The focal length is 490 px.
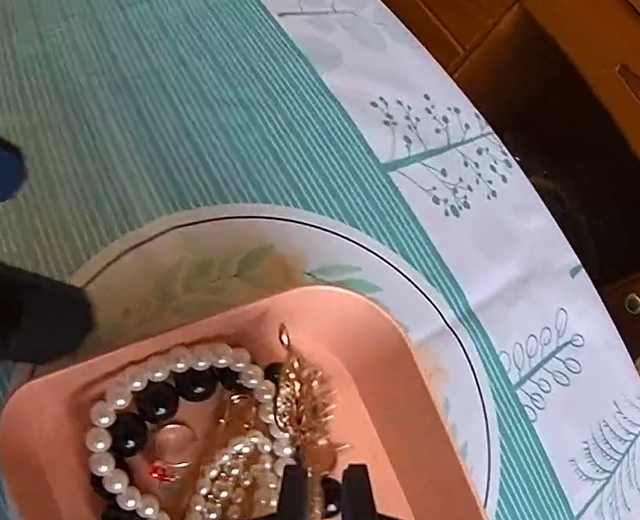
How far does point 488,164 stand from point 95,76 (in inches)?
8.95

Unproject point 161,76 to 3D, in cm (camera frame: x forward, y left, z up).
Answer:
(22.8, 8.0, 9.8)

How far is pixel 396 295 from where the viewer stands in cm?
21.6

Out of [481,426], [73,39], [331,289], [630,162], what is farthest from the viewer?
[630,162]

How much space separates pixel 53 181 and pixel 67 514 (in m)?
0.134

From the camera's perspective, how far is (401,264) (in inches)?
8.85

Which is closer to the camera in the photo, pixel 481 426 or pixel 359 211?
pixel 481 426

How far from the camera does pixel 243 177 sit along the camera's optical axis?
0.708 ft

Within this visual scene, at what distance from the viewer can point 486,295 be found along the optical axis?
0.772ft

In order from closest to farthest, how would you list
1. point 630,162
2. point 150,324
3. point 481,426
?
point 150,324 → point 481,426 → point 630,162

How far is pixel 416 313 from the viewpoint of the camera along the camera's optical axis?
0.216m

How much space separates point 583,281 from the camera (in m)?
0.271

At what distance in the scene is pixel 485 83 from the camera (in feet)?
3.031

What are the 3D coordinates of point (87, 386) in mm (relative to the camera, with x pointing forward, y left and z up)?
(130, 70, -35)

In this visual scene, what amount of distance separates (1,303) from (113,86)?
0.596ft

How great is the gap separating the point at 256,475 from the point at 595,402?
0.653 ft

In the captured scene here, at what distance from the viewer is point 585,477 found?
0.692ft

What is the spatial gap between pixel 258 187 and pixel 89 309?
137mm

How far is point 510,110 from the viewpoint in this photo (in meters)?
0.988

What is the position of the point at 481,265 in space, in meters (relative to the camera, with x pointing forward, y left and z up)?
(0.243, -0.084, -0.001)

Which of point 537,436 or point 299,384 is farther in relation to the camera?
point 537,436

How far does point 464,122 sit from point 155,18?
0.649ft

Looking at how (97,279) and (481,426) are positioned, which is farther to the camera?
(481,426)
